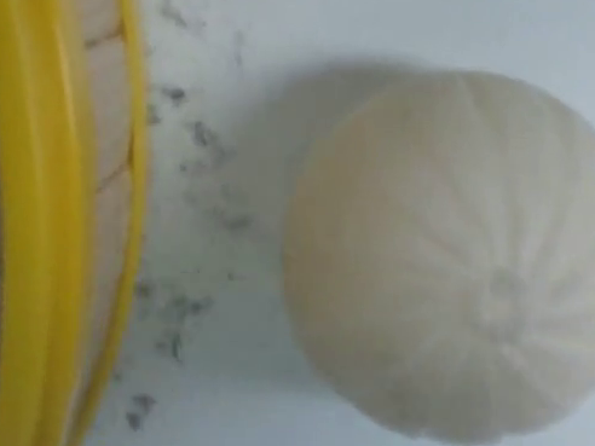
the depth at the surface at (306,116)? Approximately 17.7 cm.
Work out how far the surface at (321,173) is from the camera's viewpoint. Maybe 15.5 cm.
Which of the surface at (276,161) and the surface at (451,98) is at the greater distance from the camera? The surface at (276,161) is more distant.
distance the surface at (276,161) and the surface at (26,383) Estimated: 7.3 cm.
How far does the camera sit from the surface at (26,348)? The depth is 11.5 cm.
dist the surface at (306,116) to the surface at (26,348)? roughly 7.5 cm
Can you tell how far the surface at (26,383) is from the camera? Looks like 11.6 cm.
Find the distance between the surface at (62,314) and the surface at (451,98). approx 6.2 cm
